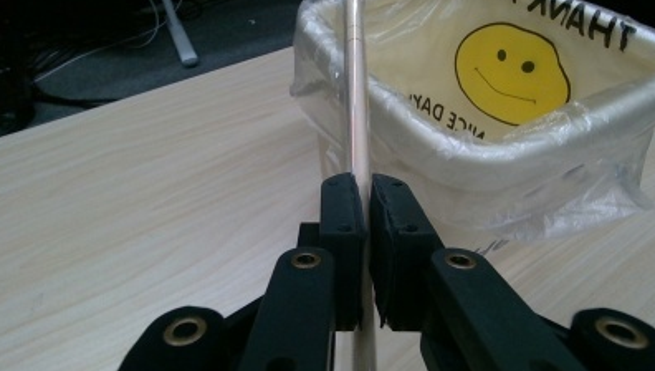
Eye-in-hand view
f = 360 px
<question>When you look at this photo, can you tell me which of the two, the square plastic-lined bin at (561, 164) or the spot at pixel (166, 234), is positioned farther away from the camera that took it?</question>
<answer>spot at pixel (166, 234)</answer>
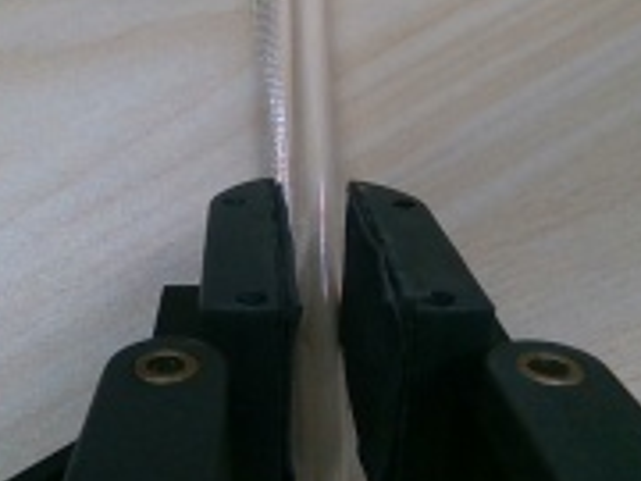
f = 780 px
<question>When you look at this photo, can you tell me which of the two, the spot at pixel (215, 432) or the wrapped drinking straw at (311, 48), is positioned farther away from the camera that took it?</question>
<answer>wrapped drinking straw at (311, 48)</answer>
